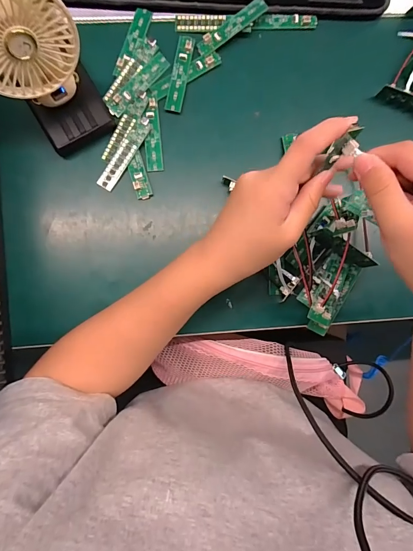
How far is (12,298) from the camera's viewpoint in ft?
1.123

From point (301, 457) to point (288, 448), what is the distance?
0.013m

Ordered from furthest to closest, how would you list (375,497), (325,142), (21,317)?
1. (21,317)
2. (375,497)
3. (325,142)

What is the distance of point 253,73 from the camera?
0.361 m

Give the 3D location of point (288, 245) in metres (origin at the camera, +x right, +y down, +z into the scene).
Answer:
(0.059, -0.022, 0.232)

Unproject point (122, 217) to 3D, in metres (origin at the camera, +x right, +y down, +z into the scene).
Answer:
(-0.090, -0.062, 0.345)

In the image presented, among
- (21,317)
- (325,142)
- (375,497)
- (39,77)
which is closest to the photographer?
(325,142)

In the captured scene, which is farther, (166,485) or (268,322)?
(268,322)

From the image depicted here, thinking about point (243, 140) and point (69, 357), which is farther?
point (243, 140)

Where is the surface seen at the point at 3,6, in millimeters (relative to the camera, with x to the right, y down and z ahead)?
(-159, -210, 250)

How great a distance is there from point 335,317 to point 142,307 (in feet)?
0.657

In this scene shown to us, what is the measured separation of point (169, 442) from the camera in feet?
0.797

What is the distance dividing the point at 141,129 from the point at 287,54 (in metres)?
0.193

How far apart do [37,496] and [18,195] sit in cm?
28.2

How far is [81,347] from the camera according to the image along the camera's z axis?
11.32 inches

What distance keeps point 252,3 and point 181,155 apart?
0.581 ft

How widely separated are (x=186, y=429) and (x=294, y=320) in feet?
0.520

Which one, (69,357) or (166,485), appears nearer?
(166,485)

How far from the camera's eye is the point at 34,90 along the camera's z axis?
11.12 inches

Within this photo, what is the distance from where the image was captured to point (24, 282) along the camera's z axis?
0.344 meters

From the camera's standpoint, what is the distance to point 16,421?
0.777 ft

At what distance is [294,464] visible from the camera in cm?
25.5

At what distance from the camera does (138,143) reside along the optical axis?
0.341m
